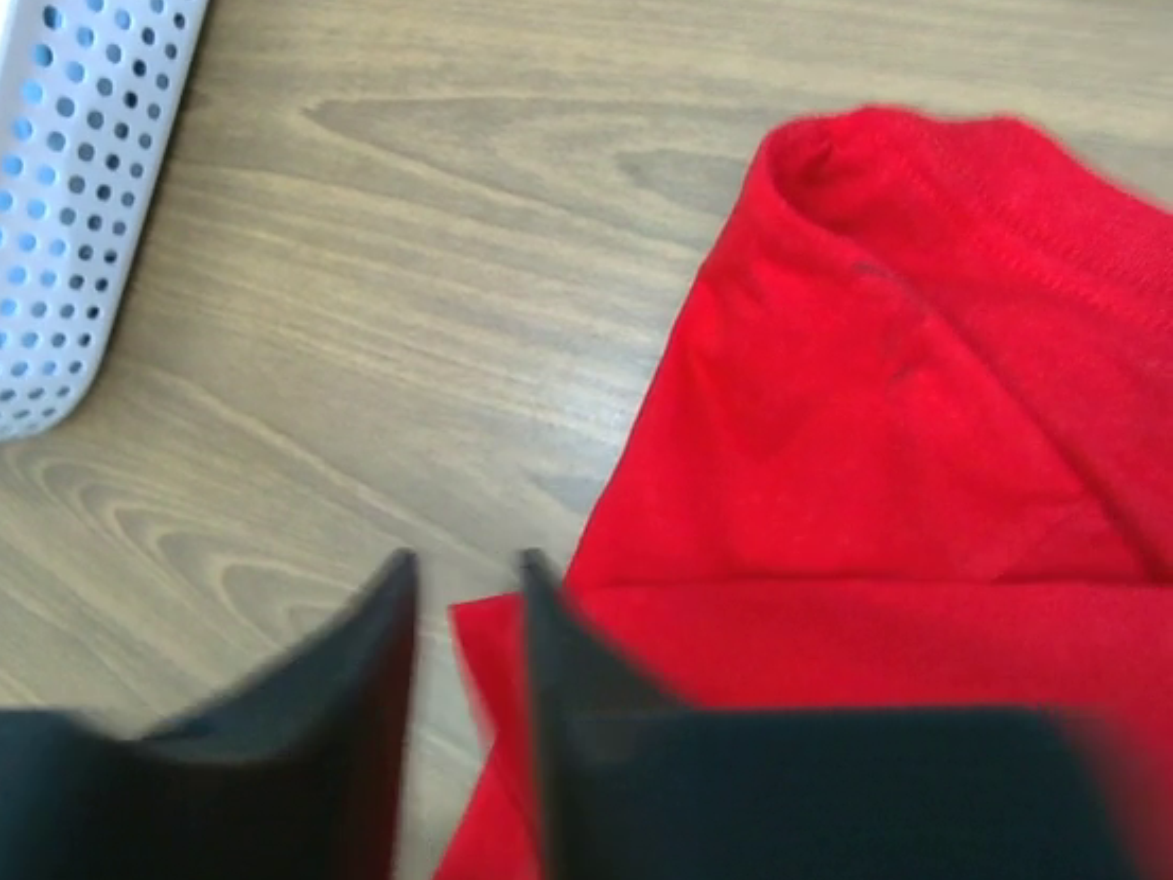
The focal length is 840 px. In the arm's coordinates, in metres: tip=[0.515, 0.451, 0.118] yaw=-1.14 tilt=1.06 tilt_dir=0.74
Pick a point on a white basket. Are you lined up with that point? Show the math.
White basket: pixel (85, 28)
Going straight down, the gripper lands at: (625, 558)
Offset right in the picture ~ -0.159 m
Offset up in the picture ~ 0.171 m
Picture right, in the arm's axes = (cos(yaw), sin(yaw)) = (cos(-1.14), sin(-1.14)) = (0.418, -0.909)
Picture up, in the arm's axes = (-sin(yaw), cos(yaw)) = (0.909, 0.418)
Move = offset right * picture right + offset up * picture up = -0.159 * (0.418, -0.909) + 0.171 * (0.909, 0.418) = (0.089, 0.216) m
New position = tip + move = (0.515, 0.451) + (0.089, 0.216) = (0.604, 0.667) m
Length of the move = sqrt(0.089**2 + 0.216**2) = 0.234 m
Lined up (within 0.02 m)? 0.234 >= 0.02, so no
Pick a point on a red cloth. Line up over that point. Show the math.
Red cloth: pixel (887, 493)
Going straight down, the gripper lands at: (625, 558)
Offset right in the picture ~ 0.064 m
Offset up in the picture ~ 0.016 m
Picture right, in the arm's axes = (cos(yaw), sin(yaw)) = (cos(-1.14), sin(-1.14)) = (0.418, -0.909)
Picture up, in the arm's axes = (-sin(yaw), cos(yaw)) = (0.909, 0.418)
Move = offset right * picture right + offset up * picture up = 0.064 * (0.418, -0.909) + 0.016 * (0.909, 0.418) = (0.041, -0.051) m
New position = tip + move = (0.515, 0.451) + (0.041, -0.051) = (0.556, 0.400) m
Length of the move = sqrt(0.041**2 + (-0.051)**2) = 0.065 m
Lined up to begin with (within 0.02 m)? 0.065 >= 0.02, so no
